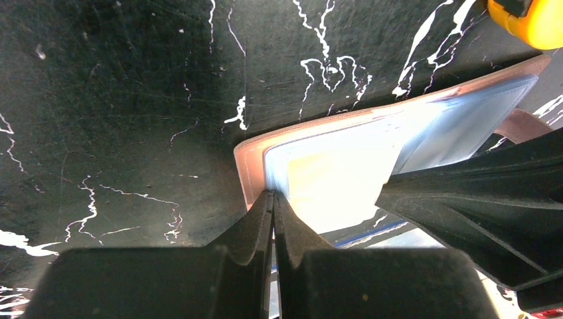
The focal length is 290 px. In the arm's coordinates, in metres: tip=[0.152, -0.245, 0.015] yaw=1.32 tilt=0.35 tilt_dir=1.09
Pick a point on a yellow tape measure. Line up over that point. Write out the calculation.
Yellow tape measure: at (536, 26)
Going straight down, the gripper lands at: (269, 190)
Error right in the image ≈ 0.078 m
Error up in the image ≈ 0.088 m
Image right, in the arm's axes = (cos(yaw), sin(yaw)) = (cos(1.32), sin(1.32)) = (0.248, 0.969)
Image up, in the arm's axes = (-sin(yaw), cos(yaw)) = (-0.969, 0.248)
Move = error right × image right + error up × image up = 0.078 × (0.248, 0.969) + 0.088 × (-0.969, 0.248) = (-0.066, 0.097) m
Goal = tip + move = (0.152, -0.245) + (-0.066, 0.097) = (0.086, -0.148) m
Length of the move = √((-0.066)² + 0.097²) = 0.117 m
Lined up already (within 0.02 m)? 0.117 ≥ 0.02, so no
